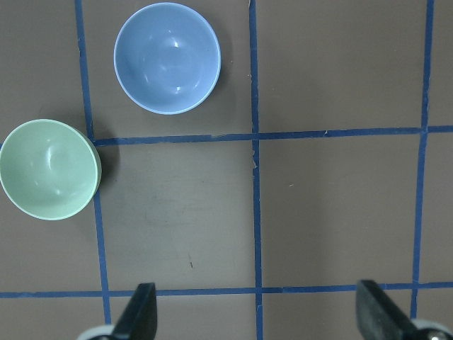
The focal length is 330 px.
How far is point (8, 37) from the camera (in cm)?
46.4
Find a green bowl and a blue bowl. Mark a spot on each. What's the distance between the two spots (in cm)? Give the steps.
Green bowl: at (48, 168), depth ~ 47.8 cm
Blue bowl: at (168, 57), depth ~ 45.3 cm
Difference across the image ~ 23.6 cm
Depth difference = 47.8 - 45.3 = 2.5 cm
Total distance = sqrt(difference across the image**2 + depth difference**2) = sqrt(23.6**2 + 2.5**2) = 23.7 cm
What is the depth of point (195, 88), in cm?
45.4
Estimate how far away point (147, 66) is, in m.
0.453
